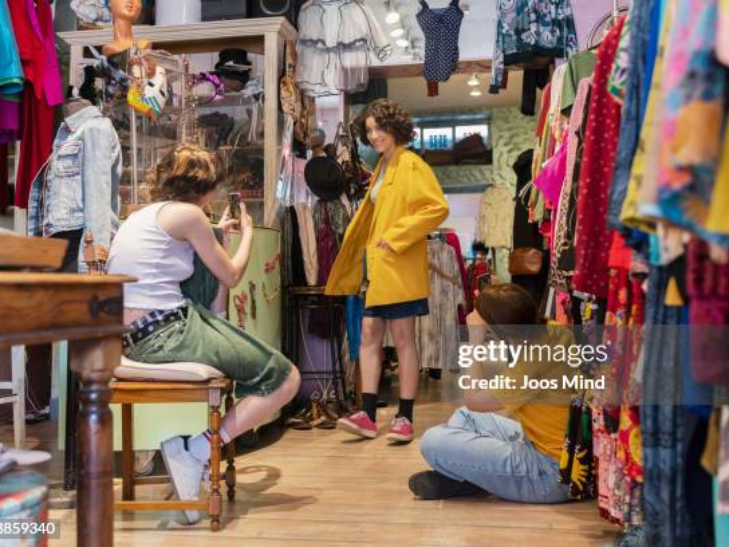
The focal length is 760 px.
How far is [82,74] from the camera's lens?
3992 mm

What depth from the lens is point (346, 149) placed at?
454 cm

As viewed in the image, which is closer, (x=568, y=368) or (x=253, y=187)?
(x=568, y=368)

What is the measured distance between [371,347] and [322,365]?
2.46ft

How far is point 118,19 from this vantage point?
361 cm

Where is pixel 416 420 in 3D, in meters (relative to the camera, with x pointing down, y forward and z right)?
(0.78, 4.04, 0.28)

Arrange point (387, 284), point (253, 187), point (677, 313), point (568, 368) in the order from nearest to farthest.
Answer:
point (677, 313) → point (568, 368) → point (387, 284) → point (253, 187)

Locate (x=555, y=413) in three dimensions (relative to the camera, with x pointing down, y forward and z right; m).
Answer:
(0.44, 2.39, 0.60)

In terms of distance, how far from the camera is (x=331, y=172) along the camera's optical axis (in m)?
4.23

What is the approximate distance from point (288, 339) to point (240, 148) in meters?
1.10

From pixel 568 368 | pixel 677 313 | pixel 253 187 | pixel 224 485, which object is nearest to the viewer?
pixel 677 313

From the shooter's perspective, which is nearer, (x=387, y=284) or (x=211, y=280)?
(x=211, y=280)

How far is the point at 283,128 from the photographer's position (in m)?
4.25

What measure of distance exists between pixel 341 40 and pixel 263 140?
936mm

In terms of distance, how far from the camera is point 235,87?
4.21 meters

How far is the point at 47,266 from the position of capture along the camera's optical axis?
52.2 inches

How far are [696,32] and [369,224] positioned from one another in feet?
9.44

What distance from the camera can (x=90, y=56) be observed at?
163 inches

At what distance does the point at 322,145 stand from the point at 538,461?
261 centimetres

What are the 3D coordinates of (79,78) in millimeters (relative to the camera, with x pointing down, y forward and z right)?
(-1029, 4004, -1503)

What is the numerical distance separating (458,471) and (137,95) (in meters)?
2.02

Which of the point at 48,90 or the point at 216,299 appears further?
the point at 48,90

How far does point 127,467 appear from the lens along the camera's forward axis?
2.53m
